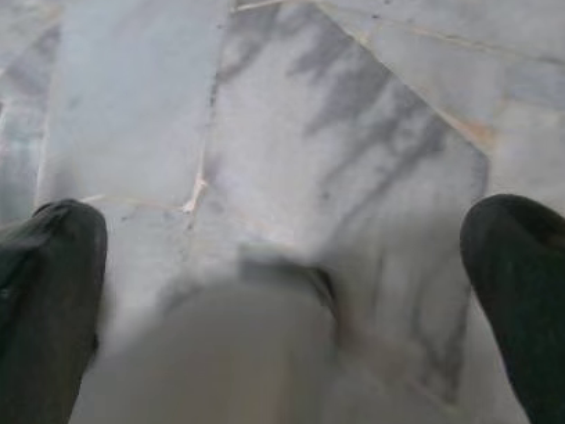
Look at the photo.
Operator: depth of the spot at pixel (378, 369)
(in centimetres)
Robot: 60.2 centimetres
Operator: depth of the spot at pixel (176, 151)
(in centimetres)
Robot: 63.6 centimetres
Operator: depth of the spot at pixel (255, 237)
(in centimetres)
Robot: 62.2 centimetres
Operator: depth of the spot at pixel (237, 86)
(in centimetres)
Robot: 63.4 centimetres
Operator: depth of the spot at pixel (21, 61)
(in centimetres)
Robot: 66.0 centimetres
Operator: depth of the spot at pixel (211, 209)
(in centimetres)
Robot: 62.8 centimetres
